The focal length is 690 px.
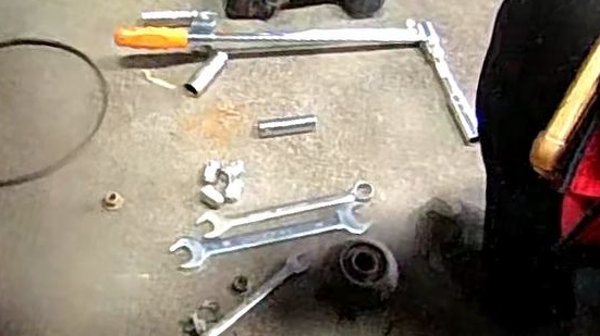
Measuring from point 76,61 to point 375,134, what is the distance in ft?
1.419

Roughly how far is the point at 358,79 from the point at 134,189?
361mm

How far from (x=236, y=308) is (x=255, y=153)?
8.68 inches

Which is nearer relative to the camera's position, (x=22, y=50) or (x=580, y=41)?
(x=580, y=41)

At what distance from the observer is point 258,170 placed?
35.45 inches

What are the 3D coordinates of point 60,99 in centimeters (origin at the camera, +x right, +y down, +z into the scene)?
(-32.5, -9.3, 93.1)

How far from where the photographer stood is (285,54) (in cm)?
102.2

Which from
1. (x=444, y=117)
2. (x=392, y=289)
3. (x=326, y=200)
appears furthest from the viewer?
(x=444, y=117)

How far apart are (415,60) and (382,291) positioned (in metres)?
0.393

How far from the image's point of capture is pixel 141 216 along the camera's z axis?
84.4 centimetres

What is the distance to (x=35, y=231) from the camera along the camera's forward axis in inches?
32.37

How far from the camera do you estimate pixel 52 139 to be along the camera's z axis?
896 millimetres

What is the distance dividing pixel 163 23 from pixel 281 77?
187 millimetres

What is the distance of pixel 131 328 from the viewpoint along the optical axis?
763mm

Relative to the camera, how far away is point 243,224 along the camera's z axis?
85.2 centimetres

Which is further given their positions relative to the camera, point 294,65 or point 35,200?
point 294,65

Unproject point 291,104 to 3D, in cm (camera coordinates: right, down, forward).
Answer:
(-1.2, -8.8, 96.7)

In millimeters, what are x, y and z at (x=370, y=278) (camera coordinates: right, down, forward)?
(81, 127, 796)

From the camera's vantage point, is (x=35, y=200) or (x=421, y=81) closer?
(x=35, y=200)

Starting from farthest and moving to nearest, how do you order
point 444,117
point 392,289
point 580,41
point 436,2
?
1. point 436,2
2. point 444,117
3. point 392,289
4. point 580,41

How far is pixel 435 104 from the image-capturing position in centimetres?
99.8

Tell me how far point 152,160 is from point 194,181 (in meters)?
0.062

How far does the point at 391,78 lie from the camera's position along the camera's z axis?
1019mm
